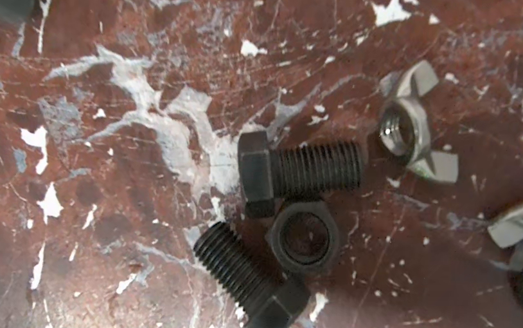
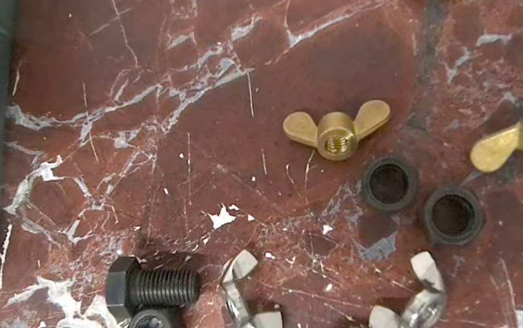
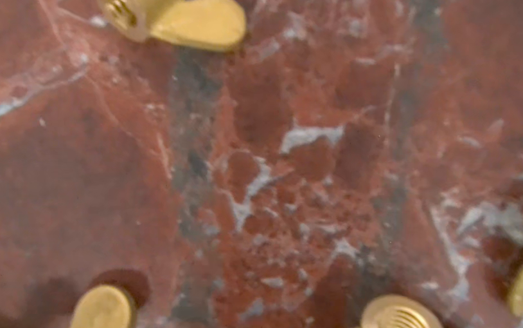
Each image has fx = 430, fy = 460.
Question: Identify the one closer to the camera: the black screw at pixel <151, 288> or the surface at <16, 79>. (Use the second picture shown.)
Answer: I'd say the black screw at pixel <151, 288>.

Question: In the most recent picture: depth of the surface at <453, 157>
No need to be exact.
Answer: Approximately 4 inches.

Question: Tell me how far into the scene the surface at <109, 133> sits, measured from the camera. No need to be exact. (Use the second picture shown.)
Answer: The surface at <109, 133> sits about 9 inches away.

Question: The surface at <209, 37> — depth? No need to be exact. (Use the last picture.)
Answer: That's 4 inches.

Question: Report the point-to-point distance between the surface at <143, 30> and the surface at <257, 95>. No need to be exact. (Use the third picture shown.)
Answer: It's about 1 inch.

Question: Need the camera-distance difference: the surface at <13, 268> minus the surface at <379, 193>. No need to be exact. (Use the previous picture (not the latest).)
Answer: It's 2 inches deeper.

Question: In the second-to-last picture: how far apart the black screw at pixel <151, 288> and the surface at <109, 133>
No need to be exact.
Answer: I get 3 inches.

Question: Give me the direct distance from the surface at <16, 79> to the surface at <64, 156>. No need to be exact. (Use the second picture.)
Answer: roughly 2 inches

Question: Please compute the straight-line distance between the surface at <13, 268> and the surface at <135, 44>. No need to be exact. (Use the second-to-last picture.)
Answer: roughly 5 inches

